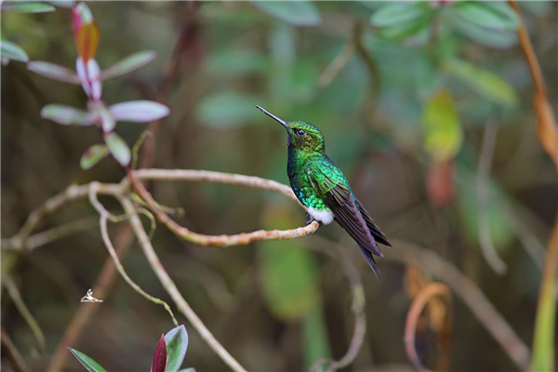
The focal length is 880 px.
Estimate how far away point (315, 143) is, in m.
0.38
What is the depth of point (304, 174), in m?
0.38
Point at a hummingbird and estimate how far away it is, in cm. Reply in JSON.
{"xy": [326, 189], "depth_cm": 37.4}
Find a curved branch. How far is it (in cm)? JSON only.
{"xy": [214, 179], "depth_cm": 40.7}
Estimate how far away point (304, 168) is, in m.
0.38
